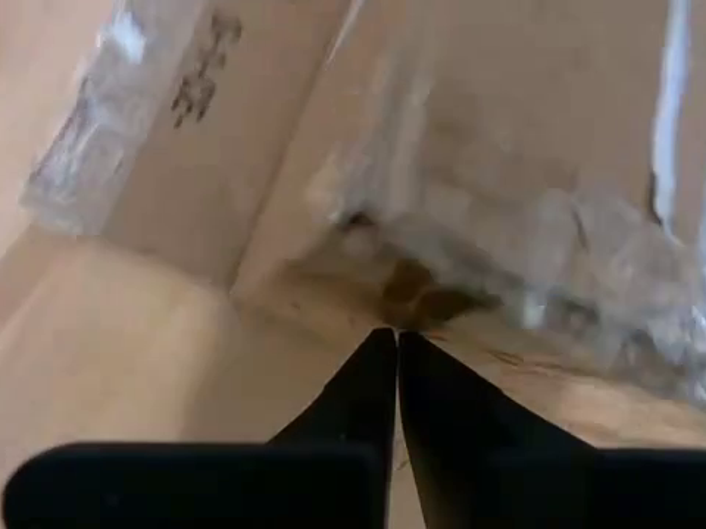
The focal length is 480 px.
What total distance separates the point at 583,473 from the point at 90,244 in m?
0.18

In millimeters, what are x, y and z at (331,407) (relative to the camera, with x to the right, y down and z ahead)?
(-3, 20, 67)

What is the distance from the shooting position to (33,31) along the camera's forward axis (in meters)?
0.17

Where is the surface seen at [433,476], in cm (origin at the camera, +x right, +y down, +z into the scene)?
(1.2, 3.1, 7.0)

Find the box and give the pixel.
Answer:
(483,162)

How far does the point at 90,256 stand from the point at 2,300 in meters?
0.03

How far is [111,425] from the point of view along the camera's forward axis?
0.553 feet

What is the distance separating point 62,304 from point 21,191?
4.3cm

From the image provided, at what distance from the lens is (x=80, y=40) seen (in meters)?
0.18

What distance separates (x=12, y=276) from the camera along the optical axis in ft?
0.54

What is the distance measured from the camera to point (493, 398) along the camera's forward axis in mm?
71

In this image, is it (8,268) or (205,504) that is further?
(8,268)

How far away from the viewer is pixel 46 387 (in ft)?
0.54

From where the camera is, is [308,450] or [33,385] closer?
[308,450]

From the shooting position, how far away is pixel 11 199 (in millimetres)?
165

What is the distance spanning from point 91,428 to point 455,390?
149mm

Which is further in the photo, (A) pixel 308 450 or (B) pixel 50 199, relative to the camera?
(B) pixel 50 199

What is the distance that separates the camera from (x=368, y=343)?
3.70 inches
